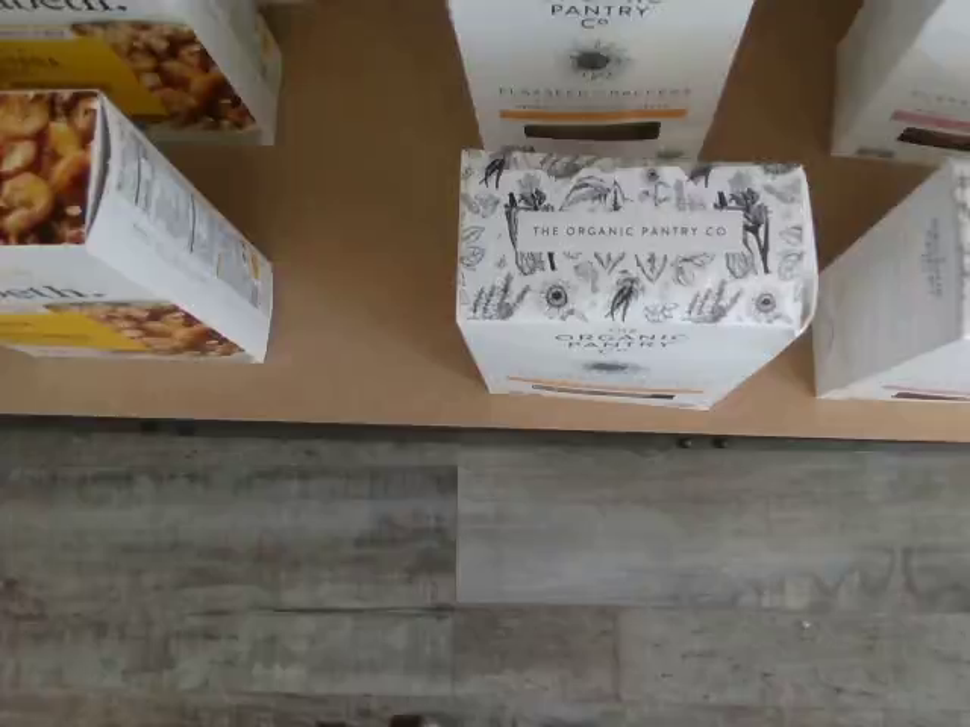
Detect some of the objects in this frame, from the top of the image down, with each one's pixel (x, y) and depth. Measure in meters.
- white yellow nut box: [182, 70], 0.438 m
- white patterned cracker box: [614, 78], 0.417 m
- white patterned cracker box: [904, 93], 0.424 m
- white yellow nut box: [106, 250], 0.323 m
- white patterned cracker box: [579, 277], 0.315 m
- white patterned cracker box: [893, 321], 0.374 m

